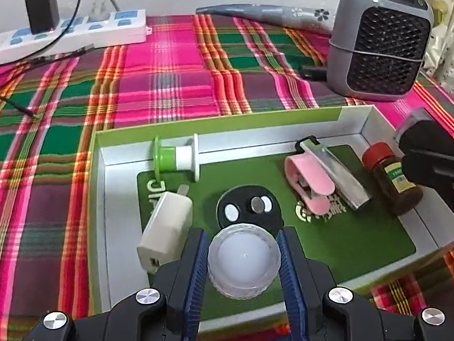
**Question:** As a diptych made by cutting this image in two, which panel shows the pink clip, right or left?
**Answer:** Right

**Question:** Sliding the pink clip straight sideways out of the frame, which way is the longer trip, left or right?
**Answer:** Left

